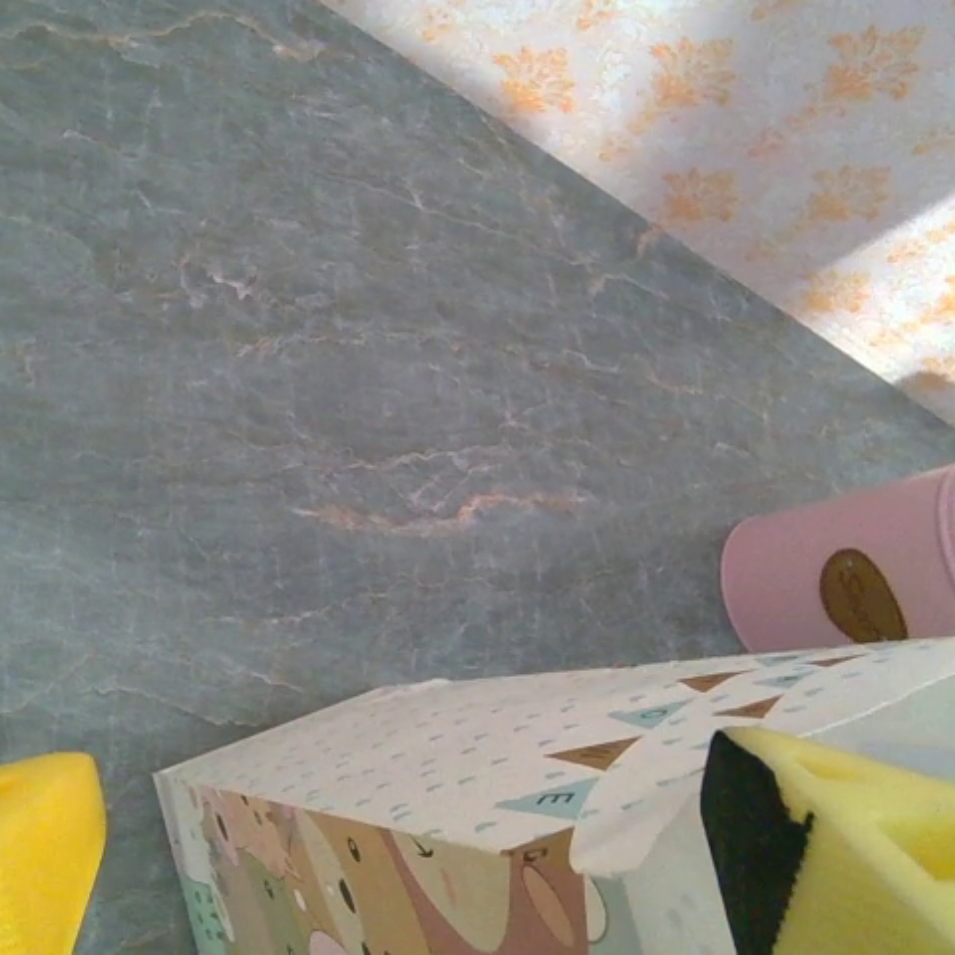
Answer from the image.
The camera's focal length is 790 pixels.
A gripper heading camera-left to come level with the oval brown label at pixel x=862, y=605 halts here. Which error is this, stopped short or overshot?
overshot
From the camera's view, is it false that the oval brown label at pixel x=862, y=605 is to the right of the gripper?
no
